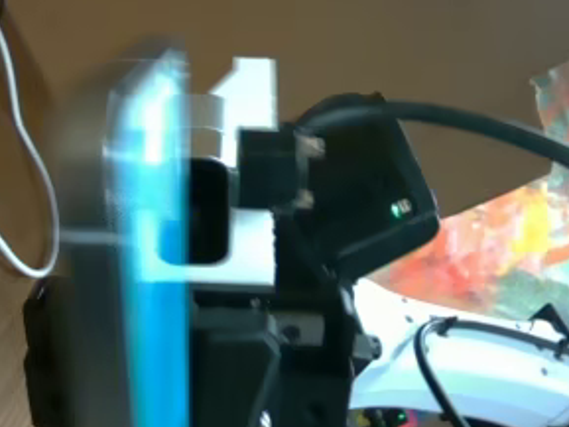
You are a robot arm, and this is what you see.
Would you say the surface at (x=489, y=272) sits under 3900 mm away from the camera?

yes

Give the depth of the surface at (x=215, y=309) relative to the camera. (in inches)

Estimated at 6.9 in.

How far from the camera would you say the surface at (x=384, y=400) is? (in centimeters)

The camera is 33.6 cm from the surface at (x=384, y=400).

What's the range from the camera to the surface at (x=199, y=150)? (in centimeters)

14.7 cm.

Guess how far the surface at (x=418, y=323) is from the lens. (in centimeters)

About 34.6 cm from the camera.

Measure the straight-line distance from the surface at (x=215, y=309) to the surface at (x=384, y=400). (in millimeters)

Around 189 mm.

